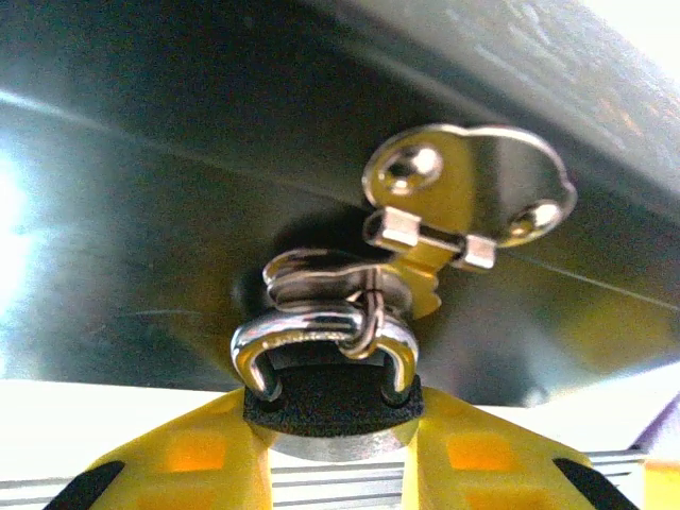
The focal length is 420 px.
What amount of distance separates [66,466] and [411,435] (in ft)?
1.050

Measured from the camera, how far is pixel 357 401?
0.241 ft

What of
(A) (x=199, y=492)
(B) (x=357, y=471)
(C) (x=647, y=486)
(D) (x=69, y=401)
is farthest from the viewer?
(B) (x=357, y=471)

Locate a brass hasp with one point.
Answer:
(468,191)

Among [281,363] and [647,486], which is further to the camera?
[647,486]

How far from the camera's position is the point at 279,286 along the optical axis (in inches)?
2.14

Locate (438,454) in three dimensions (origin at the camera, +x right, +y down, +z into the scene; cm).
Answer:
(1.6, 3.1, 6.5)

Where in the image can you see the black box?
(160, 213)

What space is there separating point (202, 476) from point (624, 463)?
30.67 inches

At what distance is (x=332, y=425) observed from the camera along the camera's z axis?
71 mm

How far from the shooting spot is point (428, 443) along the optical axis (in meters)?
0.067

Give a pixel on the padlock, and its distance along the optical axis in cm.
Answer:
(330, 398), 7.3 cm

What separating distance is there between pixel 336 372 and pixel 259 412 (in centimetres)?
1.6

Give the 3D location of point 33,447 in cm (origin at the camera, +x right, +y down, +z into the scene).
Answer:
(-20.1, 12.8, 27.6)

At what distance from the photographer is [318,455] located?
0.075 meters

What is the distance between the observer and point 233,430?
0.072 metres

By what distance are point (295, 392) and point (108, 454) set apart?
3.1 cm

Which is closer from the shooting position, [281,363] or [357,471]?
[281,363]

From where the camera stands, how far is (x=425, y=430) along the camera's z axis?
0.071m

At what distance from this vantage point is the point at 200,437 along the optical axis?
2.78 inches
